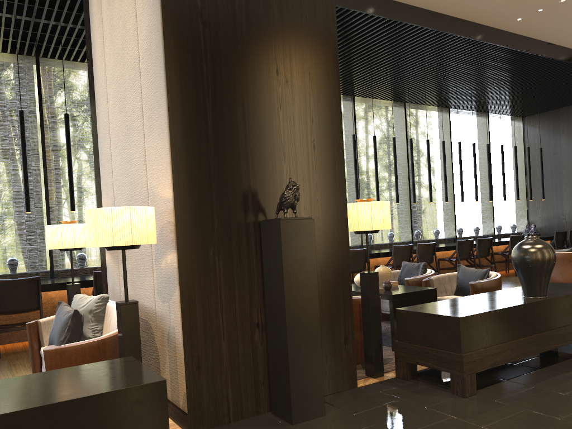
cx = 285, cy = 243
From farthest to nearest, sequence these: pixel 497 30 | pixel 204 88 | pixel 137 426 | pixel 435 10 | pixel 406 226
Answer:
pixel 406 226 > pixel 497 30 > pixel 435 10 > pixel 204 88 > pixel 137 426

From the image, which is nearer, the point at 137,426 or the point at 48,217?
the point at 137,426

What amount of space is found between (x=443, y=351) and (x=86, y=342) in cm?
225

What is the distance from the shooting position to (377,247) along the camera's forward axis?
35.4ft

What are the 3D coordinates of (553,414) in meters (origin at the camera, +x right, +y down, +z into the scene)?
(1.52, 0.97, 2.81)

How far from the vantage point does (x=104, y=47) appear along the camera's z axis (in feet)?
13.4

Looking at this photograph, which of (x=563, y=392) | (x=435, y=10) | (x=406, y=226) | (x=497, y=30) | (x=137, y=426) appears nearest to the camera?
(x=137, y=426)

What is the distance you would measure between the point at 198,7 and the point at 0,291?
3.94 meters

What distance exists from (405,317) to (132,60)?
8.67 ft

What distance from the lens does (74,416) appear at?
6.41ft

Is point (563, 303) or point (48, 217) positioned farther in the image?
point (48, 217)

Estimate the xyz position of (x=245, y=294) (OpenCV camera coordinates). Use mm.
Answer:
(-250, 311, 3054)

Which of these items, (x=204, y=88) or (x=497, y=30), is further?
(x=497, y=30)

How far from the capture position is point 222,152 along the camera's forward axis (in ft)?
9.79

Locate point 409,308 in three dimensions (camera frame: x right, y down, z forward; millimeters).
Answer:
(914, 475, 3655)

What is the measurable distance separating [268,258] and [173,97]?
109cm

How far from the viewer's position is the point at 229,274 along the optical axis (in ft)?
9.83

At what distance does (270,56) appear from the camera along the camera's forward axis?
10.4ft

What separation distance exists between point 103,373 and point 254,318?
3.38 feet

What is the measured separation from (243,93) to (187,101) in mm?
379

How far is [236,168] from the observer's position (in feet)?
9.96

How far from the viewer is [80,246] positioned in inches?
167

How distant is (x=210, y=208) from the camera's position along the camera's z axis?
2.94m
